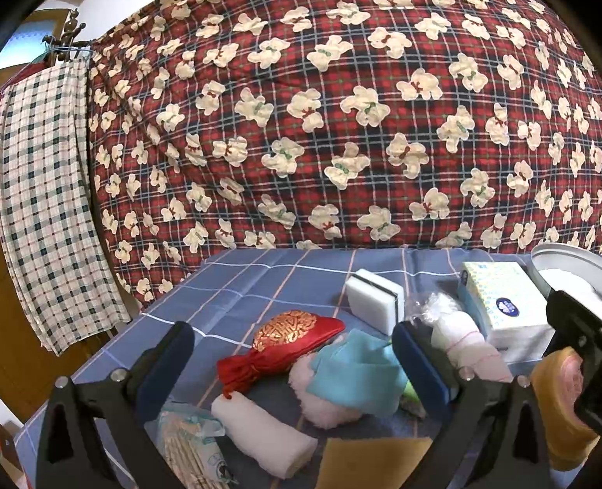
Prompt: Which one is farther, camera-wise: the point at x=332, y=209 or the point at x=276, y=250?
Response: The point at x=276, y=250 is deeper.

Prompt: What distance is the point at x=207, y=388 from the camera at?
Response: The point at x=207, y=388 sits about 0.178 m away.

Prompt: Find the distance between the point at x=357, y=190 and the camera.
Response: The depth is 0.387 m.

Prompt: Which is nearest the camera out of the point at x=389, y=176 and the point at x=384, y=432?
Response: The point at x=384, y=432.

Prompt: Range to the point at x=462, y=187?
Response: Estimated at 0.335 m.

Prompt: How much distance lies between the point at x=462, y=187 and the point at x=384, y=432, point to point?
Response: approx 0.383 m

